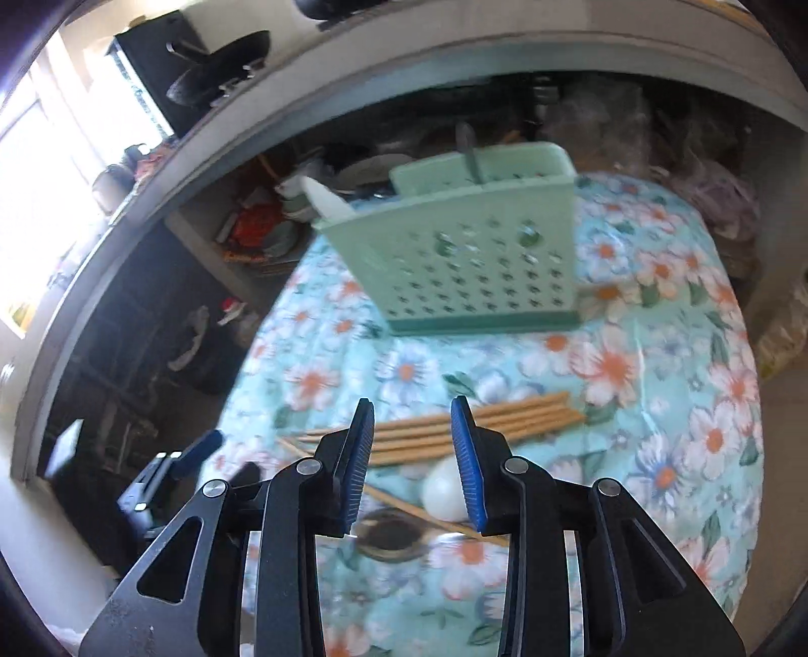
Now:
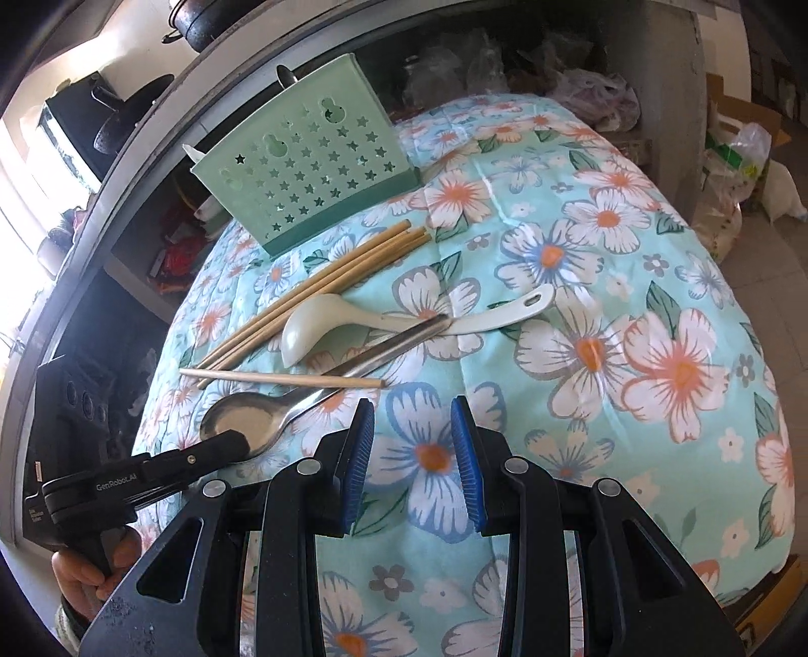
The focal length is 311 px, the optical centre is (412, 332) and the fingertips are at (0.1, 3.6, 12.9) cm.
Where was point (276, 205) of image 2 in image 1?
[418, 296]
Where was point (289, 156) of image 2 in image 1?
[455, 260]
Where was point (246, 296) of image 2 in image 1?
[363, 377]
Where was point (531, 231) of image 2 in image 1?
[661, 443]
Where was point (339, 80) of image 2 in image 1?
[552, 204]
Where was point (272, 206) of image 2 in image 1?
[413, 295]
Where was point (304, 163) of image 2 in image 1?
[469, 271]
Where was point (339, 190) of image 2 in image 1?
[496, 305]
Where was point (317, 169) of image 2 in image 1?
[482, 281]
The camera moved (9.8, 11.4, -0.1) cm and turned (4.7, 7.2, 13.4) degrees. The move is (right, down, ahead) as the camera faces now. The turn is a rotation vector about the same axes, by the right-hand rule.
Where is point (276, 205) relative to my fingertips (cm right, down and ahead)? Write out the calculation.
Same point in image 1: (418, 296)
Lens distortion: too large to triangulate
Depth by eye ≈ 25.8 cm
Right of the camera ≈ -13.0 cm
Down from the camera ≈ -12.0 cm
Offset = (right, down, depth) - fingertips = (-13.0, -12.0, 25.8) - (0.1, 3.6, 12.9) = (-13.1, -15.6, 12.9) cm
Between the fingers? no
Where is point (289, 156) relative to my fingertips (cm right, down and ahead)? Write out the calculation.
Same point in image 1: (455, 260)
Lens distortion: too large to triangulate
Depth by eye ≈ 22.0 cm
Right of the camera ≈ -10.6 cm
Down from the camera ≈ -15.1 cm
Offset = (right, down, depth) - fingertips = (-10.6, -15.1, 22.0) - (0.1, 3.6, 12.9) = (-10.7, -18.7, 9.1) cm
Between the fingers? no
